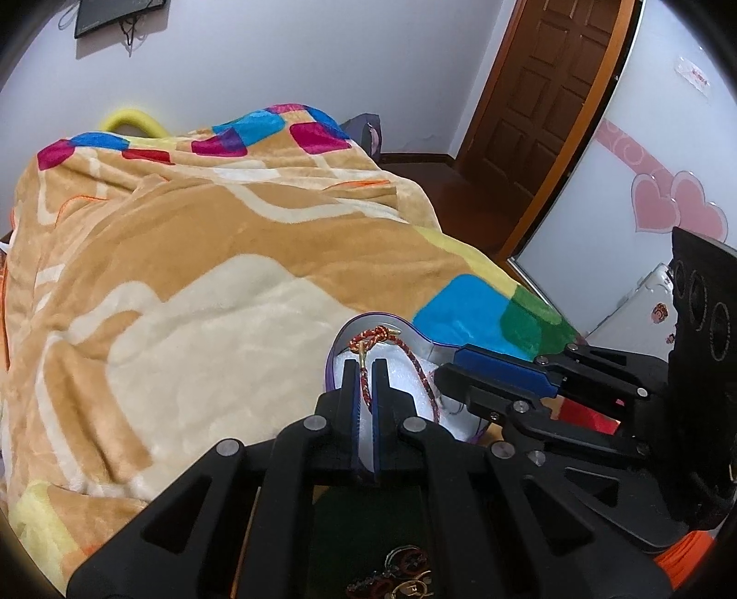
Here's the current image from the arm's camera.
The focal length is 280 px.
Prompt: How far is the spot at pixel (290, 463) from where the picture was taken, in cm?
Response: Depth: 6.2 centimeters.

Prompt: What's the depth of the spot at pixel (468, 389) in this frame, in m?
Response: About 0.123 meters from the camera.

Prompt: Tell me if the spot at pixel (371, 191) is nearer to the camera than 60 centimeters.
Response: Yes

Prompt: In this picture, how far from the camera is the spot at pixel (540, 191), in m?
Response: It's about 0.904 meters away.

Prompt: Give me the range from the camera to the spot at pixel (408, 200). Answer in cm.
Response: Roughly 45.3 centimeters from the viewpoint.

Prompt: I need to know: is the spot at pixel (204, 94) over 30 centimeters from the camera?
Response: Yes

